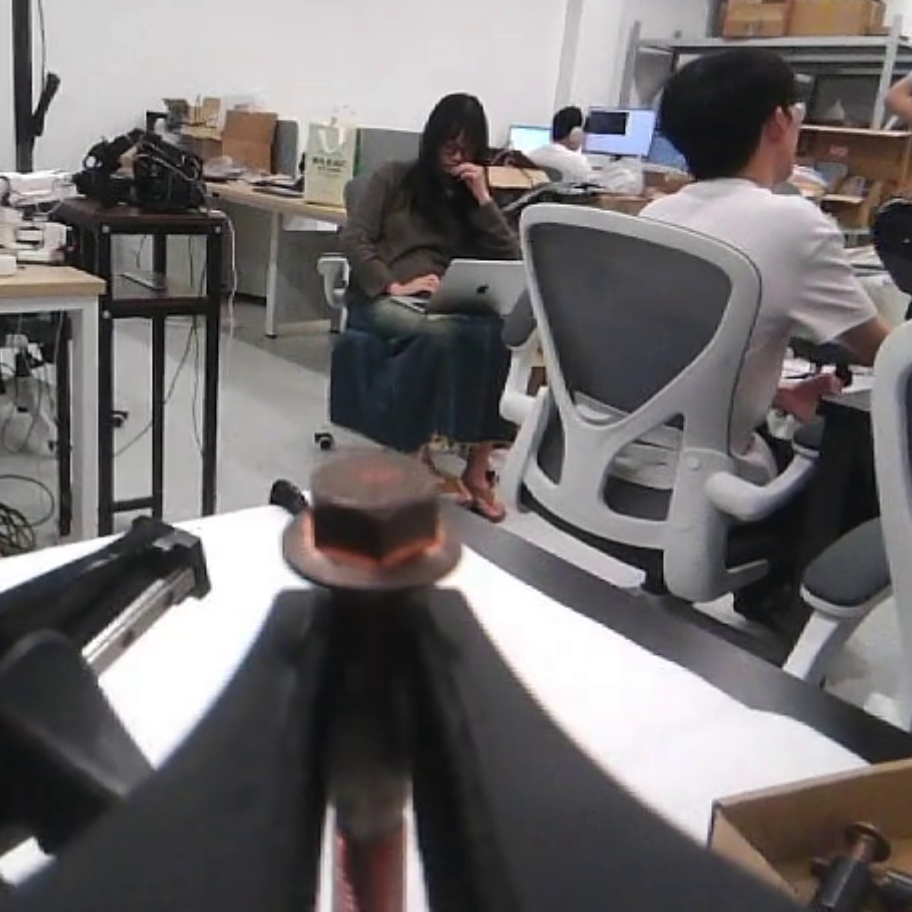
Seen in the photo, is the box at (x=856, y=15) positioned left or right of the coppery bolt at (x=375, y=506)?
A: left B: right
B

In the image, should the box at (x=856, y=15) move up or down to reach the coppery bolt?
A: up B: down
B

would the box at (x=856, y=15) travel farther from the camera or closer to it on its way to the coppery bolt?
A: farther B: closer
B

Is the gripper opening of 3 centimeters wide enough to fit around the coppery bolt?
A: No B: Yes
B

